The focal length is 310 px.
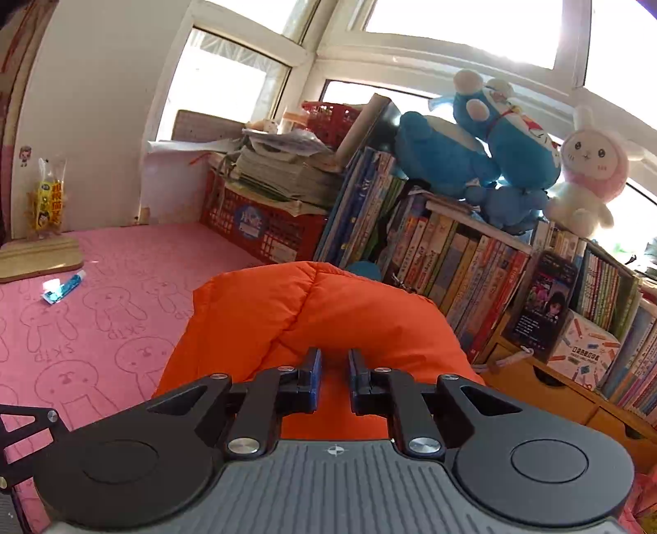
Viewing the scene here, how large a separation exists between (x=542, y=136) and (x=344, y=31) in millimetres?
648

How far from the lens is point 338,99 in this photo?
31.21 inches

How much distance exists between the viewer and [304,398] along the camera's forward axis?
8.7cm

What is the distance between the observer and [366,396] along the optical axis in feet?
0.30

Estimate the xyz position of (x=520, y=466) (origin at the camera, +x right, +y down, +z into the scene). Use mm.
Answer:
(36, 36, 44)

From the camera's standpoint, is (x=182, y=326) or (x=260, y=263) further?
(x=260, y=263)

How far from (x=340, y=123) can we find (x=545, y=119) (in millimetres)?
451

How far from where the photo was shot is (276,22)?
624 millimetres

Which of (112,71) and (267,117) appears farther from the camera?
(267,117)

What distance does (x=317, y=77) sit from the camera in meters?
0.79

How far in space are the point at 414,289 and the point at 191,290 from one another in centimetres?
38.3

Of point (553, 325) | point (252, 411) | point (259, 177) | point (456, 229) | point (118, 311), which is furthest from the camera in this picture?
point (259, 177)

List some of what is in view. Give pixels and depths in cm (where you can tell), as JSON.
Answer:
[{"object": "jacket", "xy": [308, 312]}, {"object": "wooden board", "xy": [37, 255]}, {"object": "red crate", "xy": [263, 222], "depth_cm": 64.4}, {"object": "cover", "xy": [103, 329], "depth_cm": 29.1}, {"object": "blue tube", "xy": [62, 288]}, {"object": "bookshelf", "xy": [472, 255], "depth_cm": 49.7}]

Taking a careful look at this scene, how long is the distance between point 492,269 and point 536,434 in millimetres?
481

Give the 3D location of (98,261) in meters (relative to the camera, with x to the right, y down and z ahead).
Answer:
(-0.406, -0.037, 0.411)

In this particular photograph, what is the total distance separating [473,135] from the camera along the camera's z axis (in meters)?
0.47

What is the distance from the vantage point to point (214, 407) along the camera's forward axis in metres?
0.07

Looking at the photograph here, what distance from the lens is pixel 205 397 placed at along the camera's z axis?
0.07 meters
